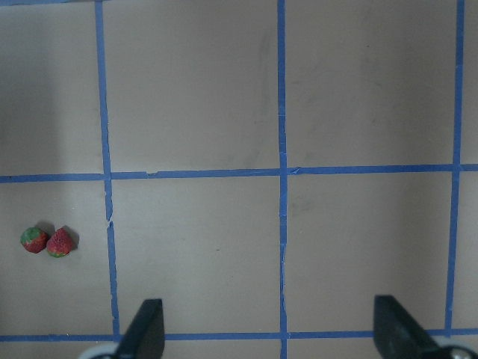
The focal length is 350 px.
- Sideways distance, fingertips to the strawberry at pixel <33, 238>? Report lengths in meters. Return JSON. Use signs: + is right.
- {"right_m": -0.290}
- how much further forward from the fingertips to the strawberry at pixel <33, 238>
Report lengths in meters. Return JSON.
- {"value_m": 0.295}
